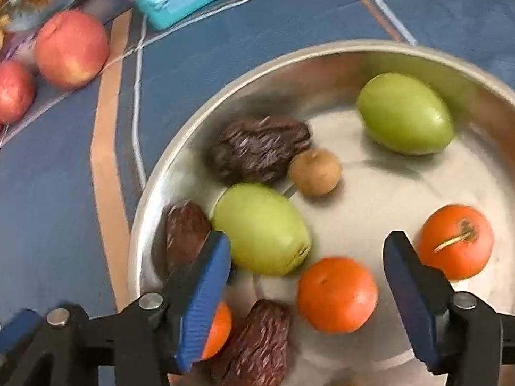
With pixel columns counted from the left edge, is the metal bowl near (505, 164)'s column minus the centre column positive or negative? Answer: positive
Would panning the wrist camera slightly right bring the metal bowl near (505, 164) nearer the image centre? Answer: yes
